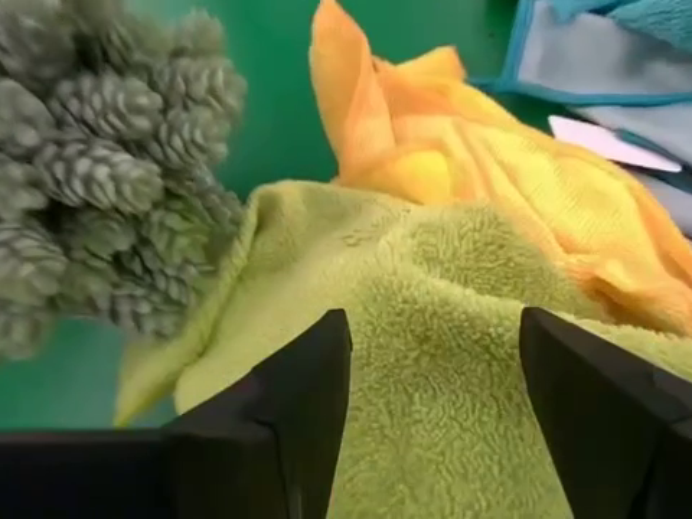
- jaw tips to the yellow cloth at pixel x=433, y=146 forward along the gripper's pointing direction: 89 millimeters
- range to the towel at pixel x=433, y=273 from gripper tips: 24 millimeters
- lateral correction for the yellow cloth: right 7 millimeters
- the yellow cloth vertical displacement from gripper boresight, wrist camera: up 33 millimeters
